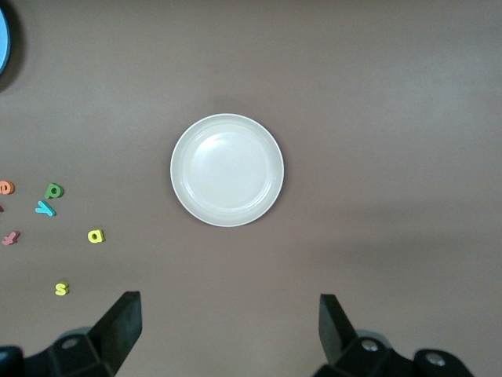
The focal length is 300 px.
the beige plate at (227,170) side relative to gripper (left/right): Left.
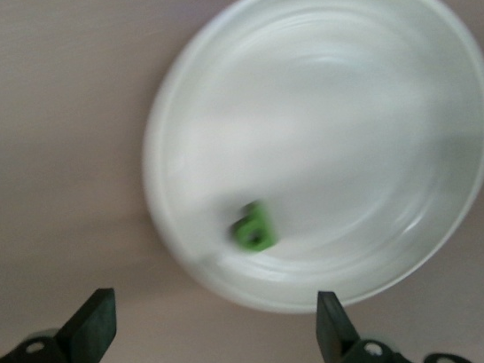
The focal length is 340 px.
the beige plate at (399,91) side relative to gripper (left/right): Right.
